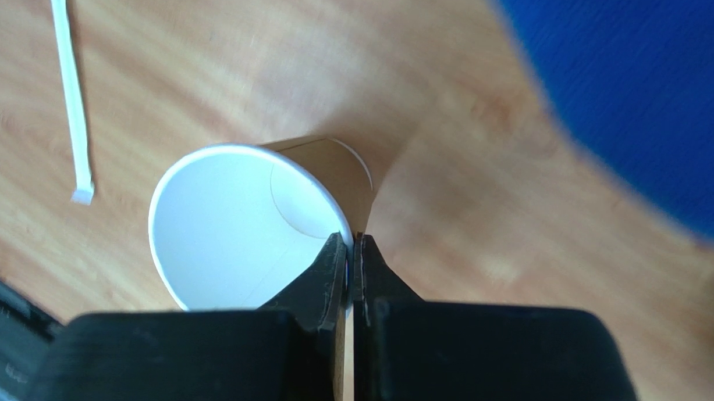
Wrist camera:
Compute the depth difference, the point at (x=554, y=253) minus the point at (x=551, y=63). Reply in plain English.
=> From the camera, the point at (x=554, y=253) is more distant than the point at (x=551, y=63) by 12.5 cm.
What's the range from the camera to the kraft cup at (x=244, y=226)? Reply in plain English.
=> The estimated depth of the kraft cup at (x=244, y=226) from the camera is 18.3 cm.
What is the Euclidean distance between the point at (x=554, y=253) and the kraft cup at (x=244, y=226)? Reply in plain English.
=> As the crow flies, the point at (x=554, y=253) to the kraft cup at (x=244, y=226) is 16.7 cm.
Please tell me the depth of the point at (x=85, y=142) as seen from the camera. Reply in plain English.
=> The distance from the camera to the point at (x=85, y=142) is 25.8 cm.
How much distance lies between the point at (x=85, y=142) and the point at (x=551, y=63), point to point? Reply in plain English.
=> The point at (x=85, y=142) and the point at (x=551, y=63) sit about 29.3 cm from each other.
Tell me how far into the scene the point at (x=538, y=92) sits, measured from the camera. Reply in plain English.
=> Seen from the camera, the point at (x=538, y=92) lies at a depth of 18.2 cm.
